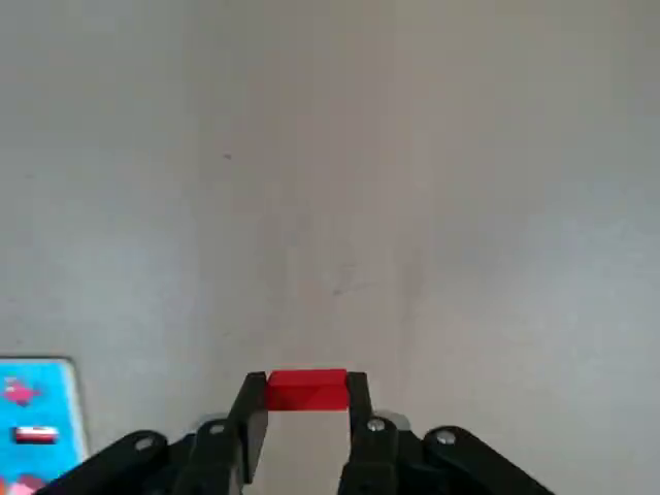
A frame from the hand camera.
How far away from the viewer does the board near (38, 429) sit, in inches? 10.6
Distance, the board near (38, 429) to the spot at pixel (587, 58), in inches? 15.8
Under 4.6 inches from the camera, the spot at pixel (484, 40)? No.
From the camera, how far is the spot at pixel (81, 372), in inches? 10.4
Range to the spot at pixel (341, 240), in inches? 9.1
Roughly how far is the spot at pixel (484, 40) from the spot at pixel (341, 240) in the actual scene, in inches? 5.0
I'd like the distance from the camera to the spot at pixel (587, 58). I need it in inches. 7.8
how far away is the spot at pixel (357, 124) from the camera in this shot
I need it in inches. 8.6
